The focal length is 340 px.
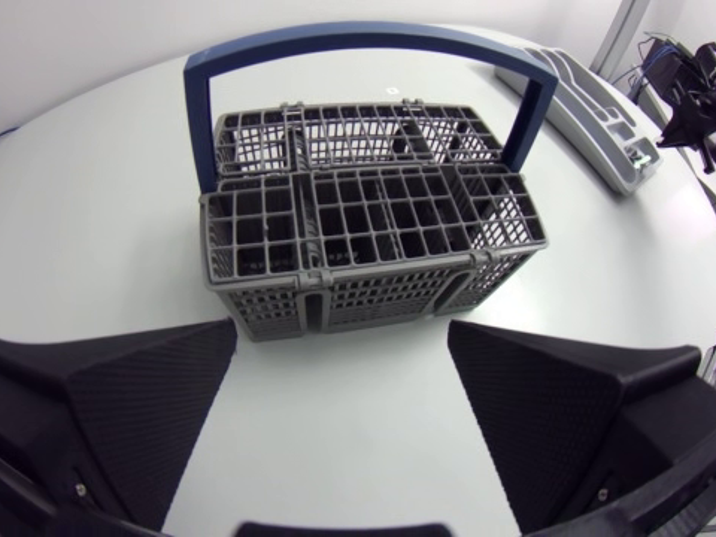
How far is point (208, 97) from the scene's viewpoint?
0.456 feet

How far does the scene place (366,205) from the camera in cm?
20.4

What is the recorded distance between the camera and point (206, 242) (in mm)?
177

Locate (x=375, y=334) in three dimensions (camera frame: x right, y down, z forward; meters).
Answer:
(0.015, 0.057, 0.287)

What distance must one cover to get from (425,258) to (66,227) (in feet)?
1.321

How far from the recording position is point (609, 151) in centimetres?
45.0

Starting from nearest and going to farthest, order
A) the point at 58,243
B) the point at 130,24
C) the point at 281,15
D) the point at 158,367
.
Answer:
1. the point at 158,367
2. the point at 58,243
3. the point at 130,24
4. the point at 281,15

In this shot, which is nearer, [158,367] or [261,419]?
[158,367]

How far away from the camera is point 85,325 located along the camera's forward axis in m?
0.249

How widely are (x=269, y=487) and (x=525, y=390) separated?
0.233 meters

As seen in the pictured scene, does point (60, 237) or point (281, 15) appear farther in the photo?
point (281, 15)

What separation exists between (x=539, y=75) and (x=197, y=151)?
7.94 inches

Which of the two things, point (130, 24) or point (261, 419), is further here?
point (130, 24)

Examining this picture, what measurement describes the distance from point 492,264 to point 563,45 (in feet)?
3.917

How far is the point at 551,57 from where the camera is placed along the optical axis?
0.554 meters

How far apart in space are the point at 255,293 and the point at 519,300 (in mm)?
260

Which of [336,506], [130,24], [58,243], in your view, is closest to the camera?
[336,506]

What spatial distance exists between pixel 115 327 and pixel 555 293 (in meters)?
0.449

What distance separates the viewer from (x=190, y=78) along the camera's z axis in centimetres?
12.4

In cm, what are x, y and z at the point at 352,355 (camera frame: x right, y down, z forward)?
(-0.4, 7.3, 27.7)

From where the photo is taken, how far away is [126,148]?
14.03 inches

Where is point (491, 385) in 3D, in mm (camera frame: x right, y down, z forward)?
(36, 32, 83)

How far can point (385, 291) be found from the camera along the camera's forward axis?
0.730 ft
